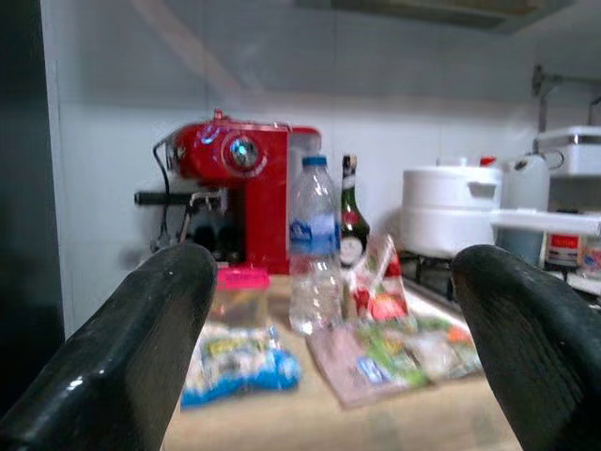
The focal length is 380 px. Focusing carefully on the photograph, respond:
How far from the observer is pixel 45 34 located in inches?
28.55

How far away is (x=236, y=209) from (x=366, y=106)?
0.404 m

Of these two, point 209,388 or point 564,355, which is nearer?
point 564,355

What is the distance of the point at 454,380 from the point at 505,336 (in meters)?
0.308

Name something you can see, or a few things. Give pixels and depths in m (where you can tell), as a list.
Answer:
- clear water bottle (313, 246)
- blue snack packet (235, 361): 0.336 m
- pink-lidded tub (240, 293): 0.440 m
- red coffee machine (235, 194): 0.710 m

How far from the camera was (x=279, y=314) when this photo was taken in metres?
0.494

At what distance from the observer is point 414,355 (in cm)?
34.9

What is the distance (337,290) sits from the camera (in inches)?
18.04

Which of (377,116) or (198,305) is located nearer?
(198,305)

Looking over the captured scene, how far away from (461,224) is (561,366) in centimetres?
68.8

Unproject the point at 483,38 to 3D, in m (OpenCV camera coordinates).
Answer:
(0.439, -0.451, 0.926)

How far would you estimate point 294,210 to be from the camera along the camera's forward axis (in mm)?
443

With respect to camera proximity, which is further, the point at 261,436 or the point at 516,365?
the point at 261,436

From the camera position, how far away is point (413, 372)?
33.5 cm

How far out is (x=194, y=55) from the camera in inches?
31.91

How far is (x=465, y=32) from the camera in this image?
3.000ft

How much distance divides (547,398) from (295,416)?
0.272m

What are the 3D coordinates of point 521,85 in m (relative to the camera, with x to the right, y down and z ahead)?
(0.556, -0.353, 0.967)
